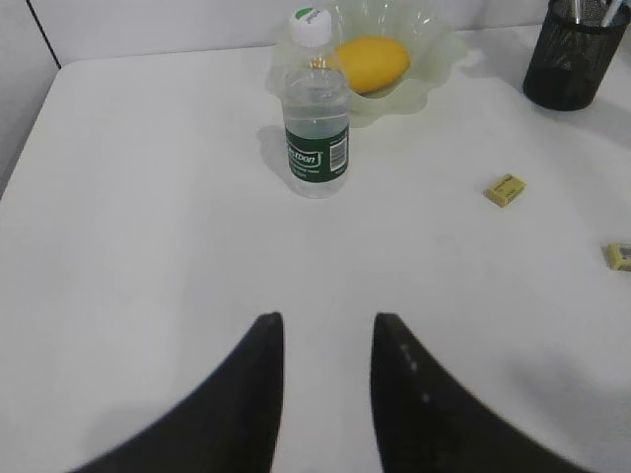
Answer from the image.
sensor-to-pixel column 39, row 166 distance: 50.8 cm
the mango @ column 374, row 61 depth estimate: 53.9 cm
shallower of the pen holder @ column 573, row 55 and the bottle @ column 315, row 118: the bottle
distance between pixel column 39, row 166 and pixel column 532, row 280: 48.8 cm
Euclidean distance pixel column 383, row 439 to the bottle @ column 315, row 118: 32.4 cm
pixel column 232, row 39 depth (from camera): 65.2 cm
distance camera to pixel column 363, row 458: 31.5 cm
